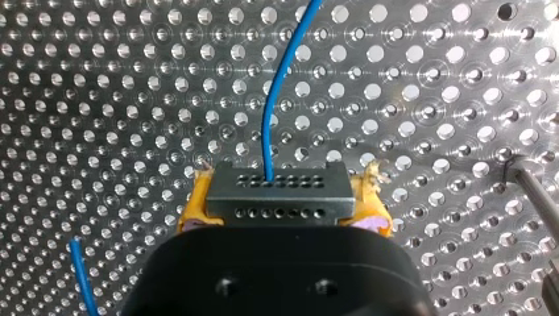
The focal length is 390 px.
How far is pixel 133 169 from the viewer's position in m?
0.287

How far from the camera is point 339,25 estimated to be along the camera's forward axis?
21.4 centimetres

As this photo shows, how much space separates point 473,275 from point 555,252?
45mm

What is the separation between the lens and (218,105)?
9.86 inches

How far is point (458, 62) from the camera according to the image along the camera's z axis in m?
0.203

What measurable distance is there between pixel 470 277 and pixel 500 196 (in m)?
0.055

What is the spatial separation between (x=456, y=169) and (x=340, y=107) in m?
0.073

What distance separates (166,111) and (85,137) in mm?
75

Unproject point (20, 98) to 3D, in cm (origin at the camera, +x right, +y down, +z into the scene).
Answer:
(-19.3, -4.8, 29.6)

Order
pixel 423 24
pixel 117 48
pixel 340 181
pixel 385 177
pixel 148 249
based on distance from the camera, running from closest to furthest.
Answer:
pixel 340 181 < pixel 423 24 < pixel 385 177 < pixel 117 48 < pixel 148 249

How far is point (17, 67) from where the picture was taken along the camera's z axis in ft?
0.942

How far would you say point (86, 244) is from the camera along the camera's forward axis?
0.328 m

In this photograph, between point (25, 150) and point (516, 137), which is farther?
point (25, 150)

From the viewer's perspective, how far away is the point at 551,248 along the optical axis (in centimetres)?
21.9

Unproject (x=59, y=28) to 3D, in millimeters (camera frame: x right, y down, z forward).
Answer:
(-147, -90, 266)

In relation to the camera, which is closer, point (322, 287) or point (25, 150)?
point (322, 287)

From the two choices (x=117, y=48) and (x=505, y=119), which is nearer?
(x=505, y=119)

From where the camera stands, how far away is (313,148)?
0.241 m

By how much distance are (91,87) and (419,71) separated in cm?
21.4

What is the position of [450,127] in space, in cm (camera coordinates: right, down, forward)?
(9.3, -1.9, 21.4)

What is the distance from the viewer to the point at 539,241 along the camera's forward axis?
220mm

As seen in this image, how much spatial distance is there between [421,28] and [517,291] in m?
0.162

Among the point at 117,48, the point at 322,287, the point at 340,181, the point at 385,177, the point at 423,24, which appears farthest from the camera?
the point at 117,48
